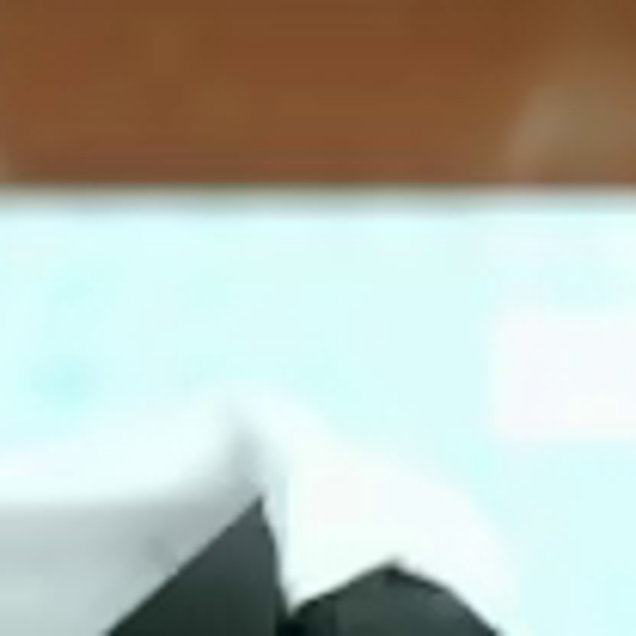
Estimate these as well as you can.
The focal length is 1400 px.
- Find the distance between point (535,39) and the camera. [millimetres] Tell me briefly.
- About 888 millimetres.
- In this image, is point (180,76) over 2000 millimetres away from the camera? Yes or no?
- no
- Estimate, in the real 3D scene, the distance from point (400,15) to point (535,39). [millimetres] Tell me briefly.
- The distance is about 88 millimetres.
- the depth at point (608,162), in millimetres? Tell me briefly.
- It's about 812 millimetres away.
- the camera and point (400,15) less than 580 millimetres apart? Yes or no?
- no
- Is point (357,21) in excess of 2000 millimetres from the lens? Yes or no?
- no
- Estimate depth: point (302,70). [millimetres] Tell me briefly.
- Roughly 868 millimetres from the viewpoint.
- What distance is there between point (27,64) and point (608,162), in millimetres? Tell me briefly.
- Roughly 361 millimetres.
